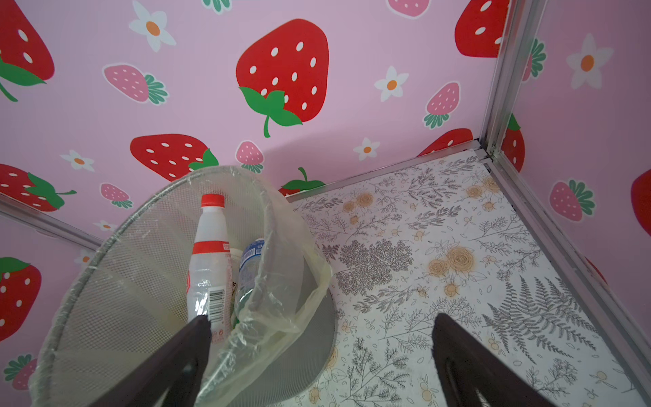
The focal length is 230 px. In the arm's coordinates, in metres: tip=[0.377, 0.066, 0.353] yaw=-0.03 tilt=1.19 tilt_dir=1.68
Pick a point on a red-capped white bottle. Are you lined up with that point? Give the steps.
Red-capped white bottle: at (209, 253)
Spot straight below the gripper: (397, 387)
Error right in the image ≈ -0.197 m
Error up in the image ≈ 0.120 m
Image right, in the arm's axes = (cos(yaw), sin(yaw)) = (cos(-0.03), sin(-0.03)) = (1.000, -0.030)
Image up, in the arm's axes = (-sin(yaw), cos(yaw)) = (0.030, 1.000)
Move = error right · image right + error up · image up = -0.197 · (1.000, -0.030) + 0.120 · (0.030, 1.000) = (-0.193, 0.126) m
Goal = tip + move = (0.377, 0.066) + (-0.193, 0.126) = (0.184, 0.192) m
Length of the move = √((-0.193)² + 0.126²) = 0.230 m
Lined up (within 0.02 m)? 0.230 ≥ 0.02, so no
